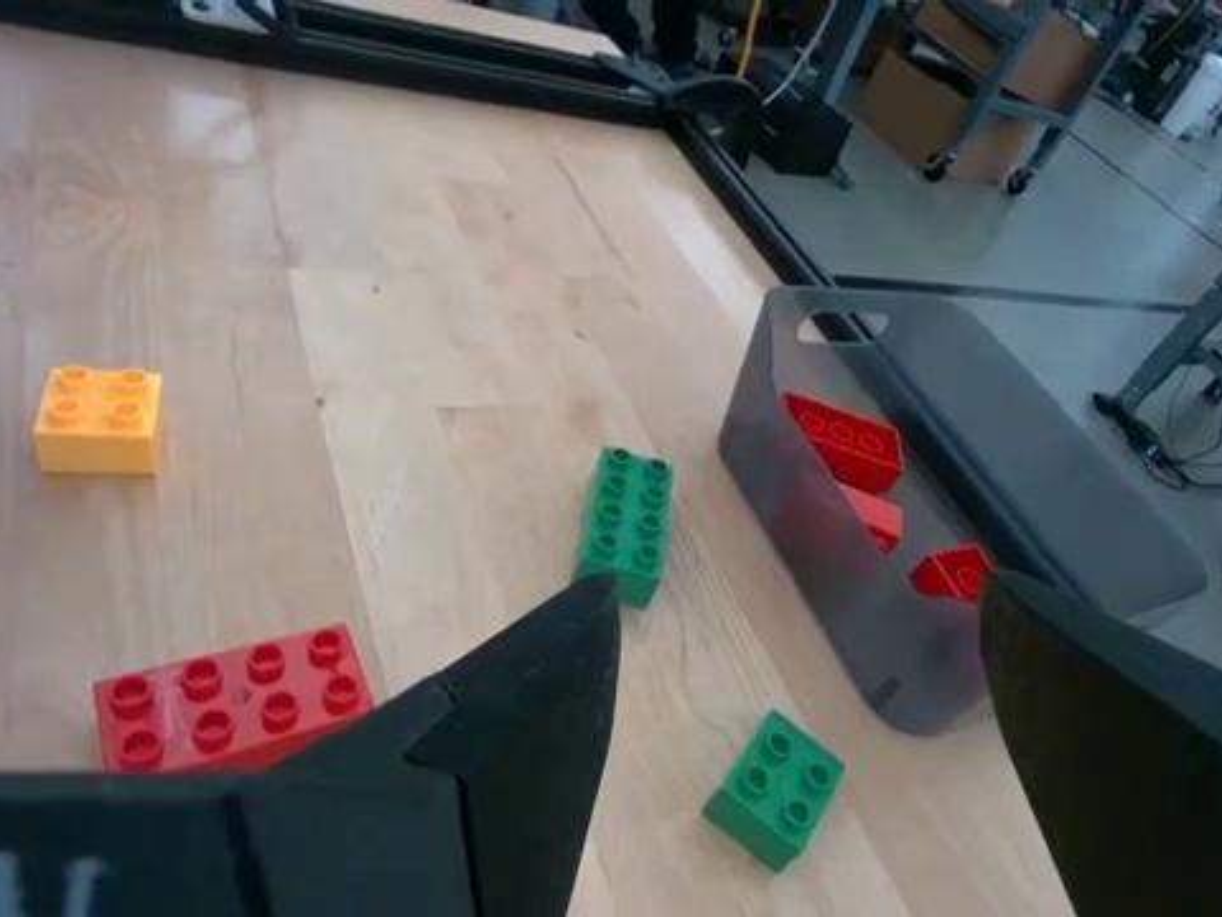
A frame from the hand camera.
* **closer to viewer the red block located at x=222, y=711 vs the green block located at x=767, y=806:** red block
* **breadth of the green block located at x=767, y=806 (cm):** 3.1
